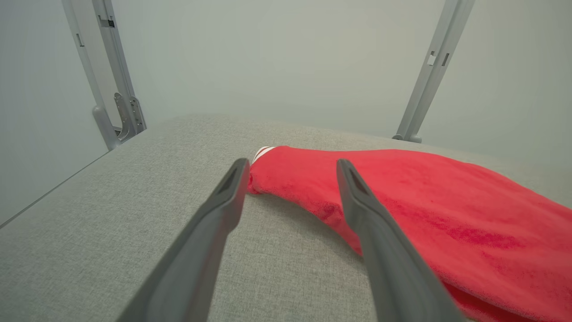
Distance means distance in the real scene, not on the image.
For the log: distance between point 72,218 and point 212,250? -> 9.9 inches
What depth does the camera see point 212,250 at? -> 2.6 inches
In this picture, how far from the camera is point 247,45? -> 25.9 inches
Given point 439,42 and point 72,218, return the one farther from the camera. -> Point 439,42
